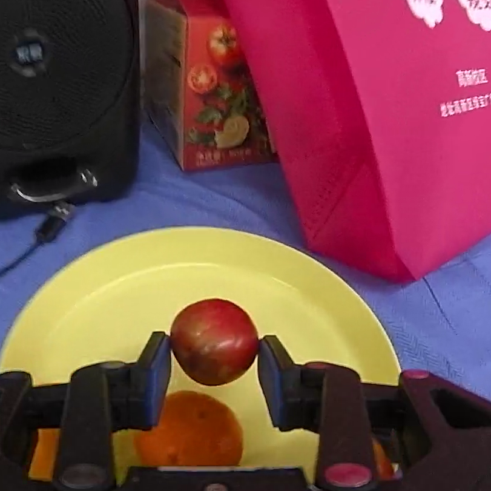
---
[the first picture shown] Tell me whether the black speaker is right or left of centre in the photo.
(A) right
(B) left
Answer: (B) left
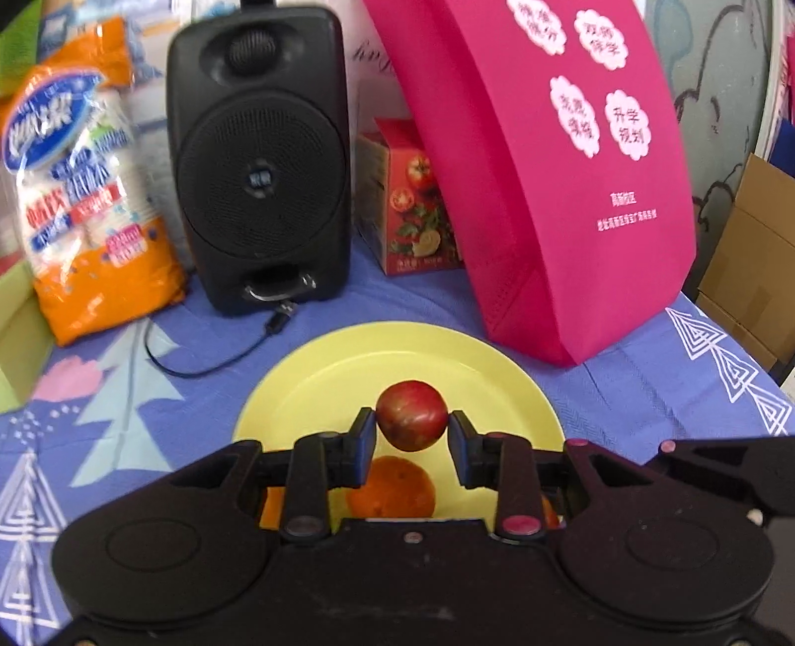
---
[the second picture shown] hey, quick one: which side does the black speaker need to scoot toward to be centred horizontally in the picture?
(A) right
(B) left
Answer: (A) right
